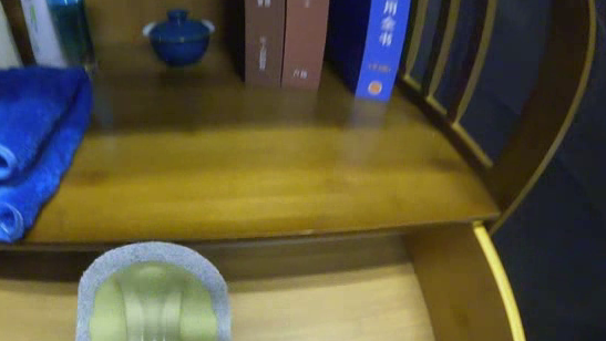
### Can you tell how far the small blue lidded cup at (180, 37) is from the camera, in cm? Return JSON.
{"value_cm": 32.2}

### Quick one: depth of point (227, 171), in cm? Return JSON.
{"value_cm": 25.1}

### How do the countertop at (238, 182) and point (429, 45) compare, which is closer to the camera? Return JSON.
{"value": "countertop at (238, 182)"}

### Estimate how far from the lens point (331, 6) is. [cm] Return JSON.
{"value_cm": 36.6}

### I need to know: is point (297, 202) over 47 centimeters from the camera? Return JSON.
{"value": false}

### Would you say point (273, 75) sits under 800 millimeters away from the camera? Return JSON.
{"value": true}

